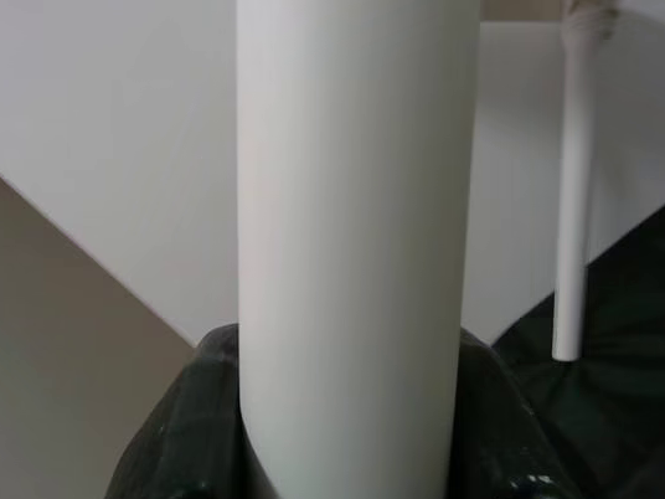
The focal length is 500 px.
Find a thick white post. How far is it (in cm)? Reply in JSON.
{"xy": [357, 87], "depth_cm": 5.6}
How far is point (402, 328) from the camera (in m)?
0.058
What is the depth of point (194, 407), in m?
0.063
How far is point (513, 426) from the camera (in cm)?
6.1
